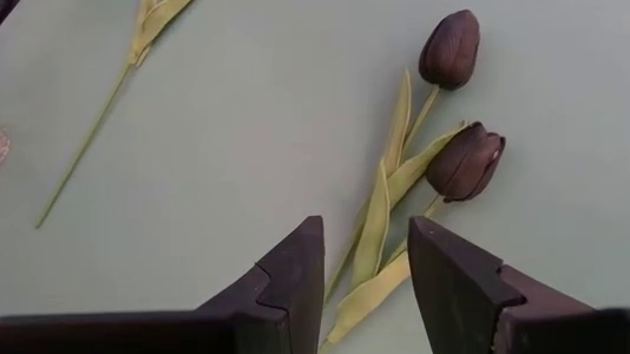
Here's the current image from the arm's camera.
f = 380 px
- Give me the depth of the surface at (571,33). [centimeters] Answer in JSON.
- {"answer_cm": 21.4}
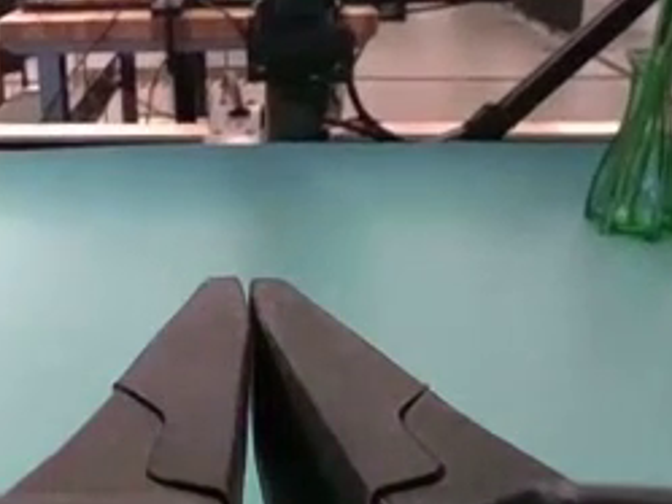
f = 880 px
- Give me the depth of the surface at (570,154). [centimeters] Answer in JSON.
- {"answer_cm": 78.9}
